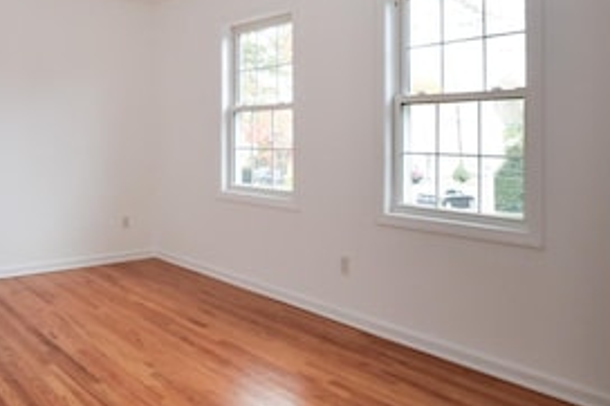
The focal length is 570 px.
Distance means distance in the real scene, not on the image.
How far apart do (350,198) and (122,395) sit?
194 cm

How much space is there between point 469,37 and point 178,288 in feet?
9.03

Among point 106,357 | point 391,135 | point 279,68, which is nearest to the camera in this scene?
point 106,357

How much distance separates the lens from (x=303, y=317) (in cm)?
410

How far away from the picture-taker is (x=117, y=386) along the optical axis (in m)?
2.76

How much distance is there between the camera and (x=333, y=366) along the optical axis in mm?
3275

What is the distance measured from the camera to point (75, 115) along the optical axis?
16.0 ft

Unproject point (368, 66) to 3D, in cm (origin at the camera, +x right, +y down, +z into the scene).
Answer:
(36, -88, 376)

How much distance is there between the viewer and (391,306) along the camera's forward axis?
12.4ft

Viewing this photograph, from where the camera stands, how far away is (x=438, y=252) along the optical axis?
11.7 feet

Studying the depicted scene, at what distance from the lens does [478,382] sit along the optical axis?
3.30 meters

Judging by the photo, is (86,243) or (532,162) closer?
(532,162)

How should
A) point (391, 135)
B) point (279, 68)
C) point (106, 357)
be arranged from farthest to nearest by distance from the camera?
point (279, 68)
point (391, 135)
point (106, 357)

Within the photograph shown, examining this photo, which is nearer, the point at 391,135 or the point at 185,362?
the point at 185,362

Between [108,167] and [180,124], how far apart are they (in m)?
0.80

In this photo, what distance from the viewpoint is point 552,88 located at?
3108 millimetres

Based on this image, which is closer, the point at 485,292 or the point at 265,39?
the point at 485,292

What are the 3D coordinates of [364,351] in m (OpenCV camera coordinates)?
(0.28, 0.82, 3.56)

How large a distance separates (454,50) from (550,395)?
1.81m

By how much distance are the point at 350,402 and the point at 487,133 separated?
160 centimetres

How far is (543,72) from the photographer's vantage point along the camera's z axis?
3.12 m

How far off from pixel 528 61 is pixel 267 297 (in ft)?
7.90

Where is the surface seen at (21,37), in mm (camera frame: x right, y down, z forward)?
(-2455, -1430, 4428)
